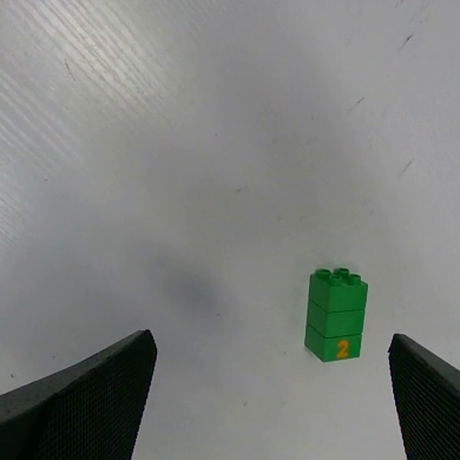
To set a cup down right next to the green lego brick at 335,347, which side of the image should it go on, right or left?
right
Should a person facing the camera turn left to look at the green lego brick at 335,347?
yes
